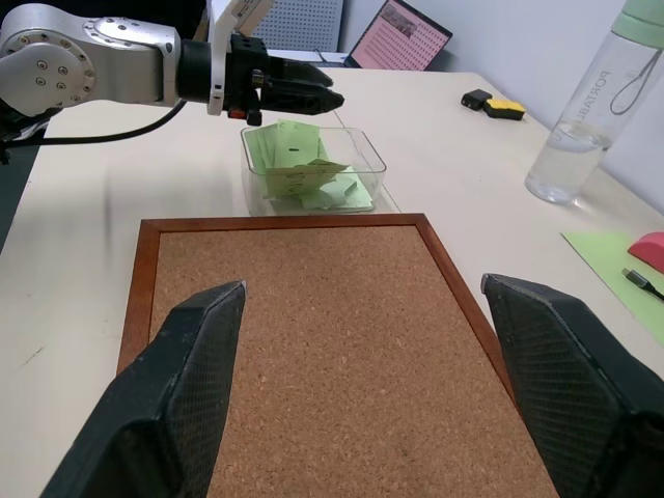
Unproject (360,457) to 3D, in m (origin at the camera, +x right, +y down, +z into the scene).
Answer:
(0.021, 0.128, 0.250)

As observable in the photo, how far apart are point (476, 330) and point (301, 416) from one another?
6.55 inches

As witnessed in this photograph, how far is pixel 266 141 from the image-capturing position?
44.8 cm

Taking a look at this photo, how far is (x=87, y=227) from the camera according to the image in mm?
365

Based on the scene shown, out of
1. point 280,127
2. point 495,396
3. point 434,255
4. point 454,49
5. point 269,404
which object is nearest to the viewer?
point 269,404

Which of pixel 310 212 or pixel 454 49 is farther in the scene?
pixel 454 49

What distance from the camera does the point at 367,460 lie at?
250 mm

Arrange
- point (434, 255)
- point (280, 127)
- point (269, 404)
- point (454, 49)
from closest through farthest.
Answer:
point (269, 404), point (434, 255), point (280, 127), point (454, 49)

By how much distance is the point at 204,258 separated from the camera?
353mm

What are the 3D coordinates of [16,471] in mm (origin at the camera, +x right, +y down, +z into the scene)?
(-174, 124, 225)

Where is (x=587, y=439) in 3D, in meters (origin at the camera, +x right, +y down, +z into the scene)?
(0.041, 0.030, 0.063)

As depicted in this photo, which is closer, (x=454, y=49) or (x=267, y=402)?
(x=267, y=402)

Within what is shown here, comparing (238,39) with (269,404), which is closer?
(269,404)

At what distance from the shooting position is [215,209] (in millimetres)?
412

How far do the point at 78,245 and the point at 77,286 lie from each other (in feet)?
0.160

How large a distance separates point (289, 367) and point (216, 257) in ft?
0.404

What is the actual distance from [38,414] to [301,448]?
6.41 inches

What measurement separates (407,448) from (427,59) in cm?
98.4

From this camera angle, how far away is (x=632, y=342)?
1.227 feet

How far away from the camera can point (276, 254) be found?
37.0cm

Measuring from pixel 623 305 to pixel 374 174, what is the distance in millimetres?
286

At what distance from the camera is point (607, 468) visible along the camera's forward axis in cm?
6.1

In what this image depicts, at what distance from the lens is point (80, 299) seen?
0.310m
